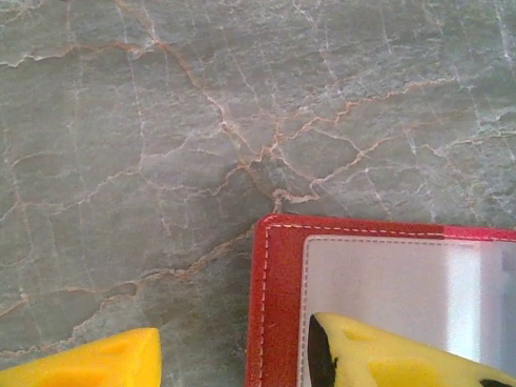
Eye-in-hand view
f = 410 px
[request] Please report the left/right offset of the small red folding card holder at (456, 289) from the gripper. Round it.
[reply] 7 centimeters right
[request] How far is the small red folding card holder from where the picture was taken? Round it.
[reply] About 12 centimeters
